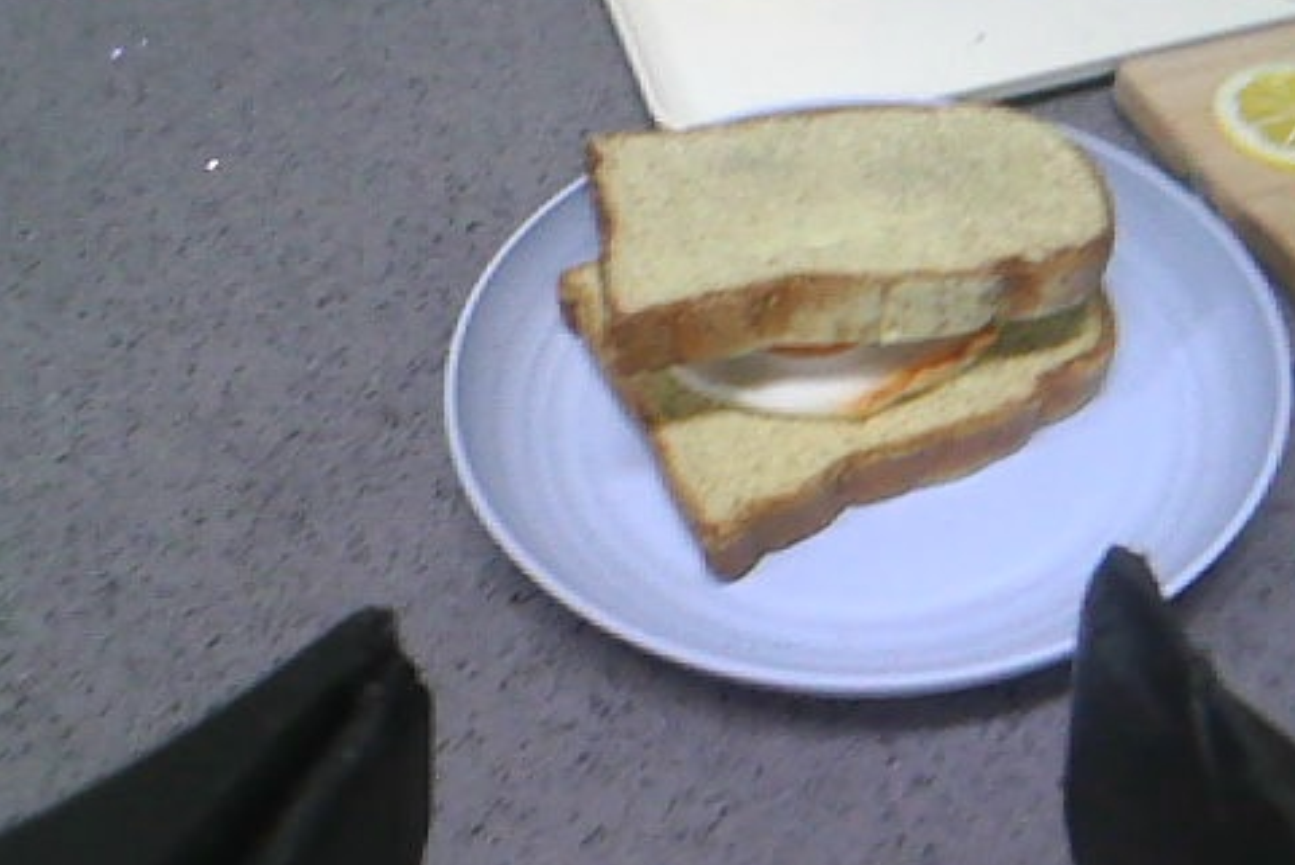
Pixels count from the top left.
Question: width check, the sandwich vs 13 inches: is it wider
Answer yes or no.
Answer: no

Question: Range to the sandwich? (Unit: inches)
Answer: 13.2

